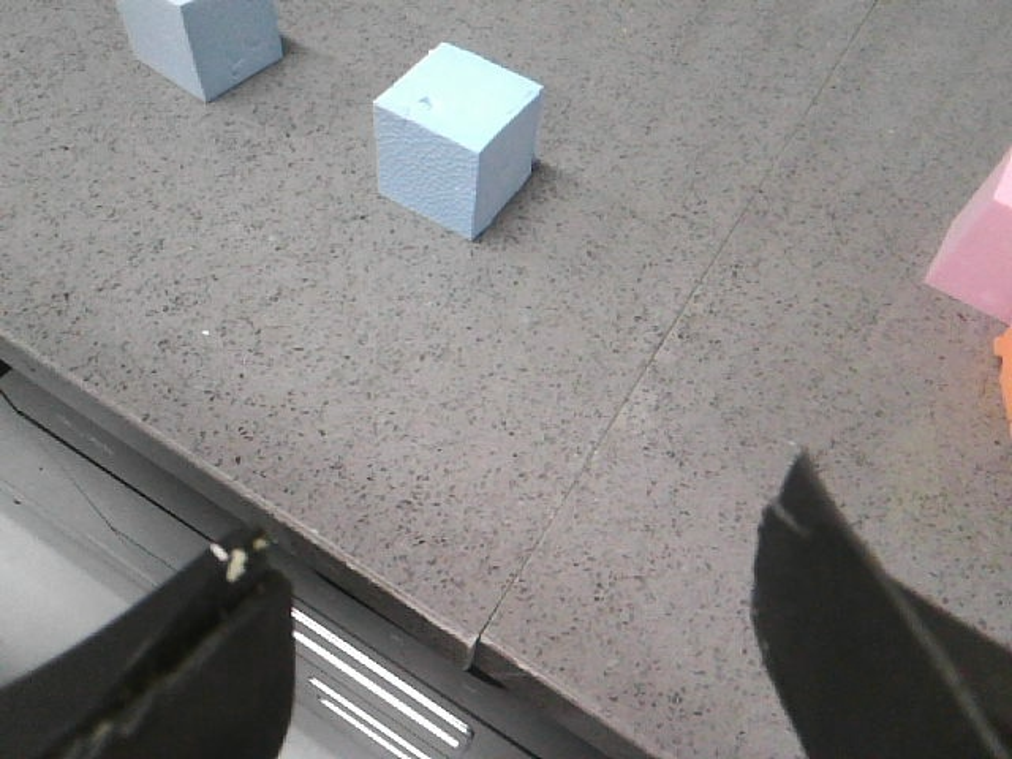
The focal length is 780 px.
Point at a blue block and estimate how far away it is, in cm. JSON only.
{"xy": [454, 122], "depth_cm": 36.4}
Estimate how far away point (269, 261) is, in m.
0.383
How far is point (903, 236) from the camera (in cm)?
43.6
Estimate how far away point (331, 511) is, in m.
0.313
